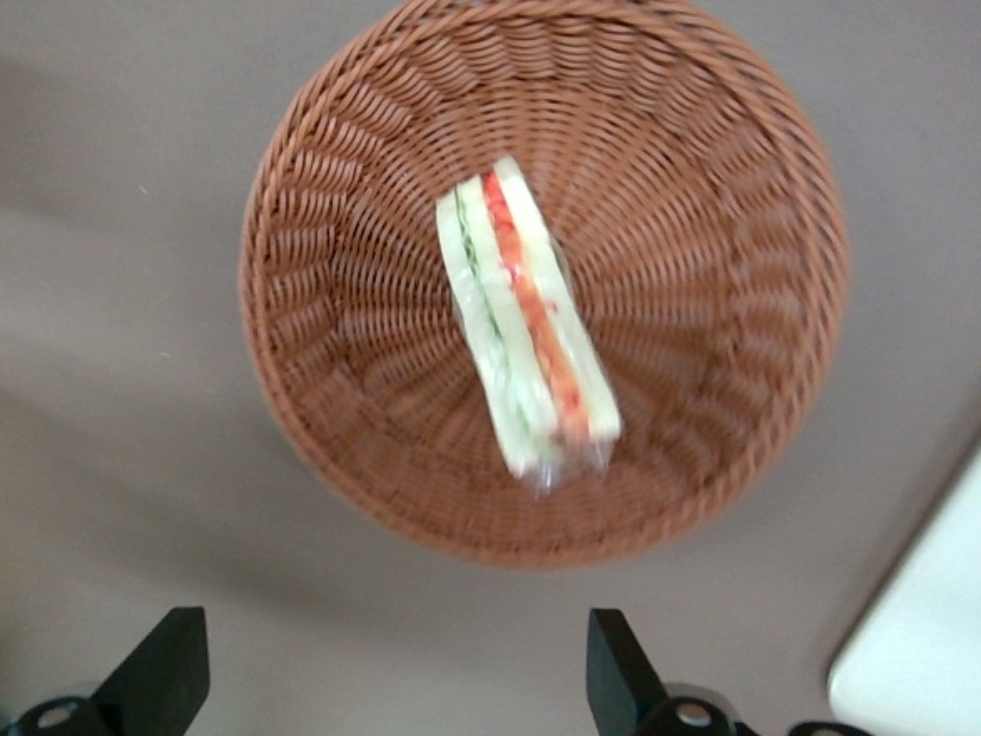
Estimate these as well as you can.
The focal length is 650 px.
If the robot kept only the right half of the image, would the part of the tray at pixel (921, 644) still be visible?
yes
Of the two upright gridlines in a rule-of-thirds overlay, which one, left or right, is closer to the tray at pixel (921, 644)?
right
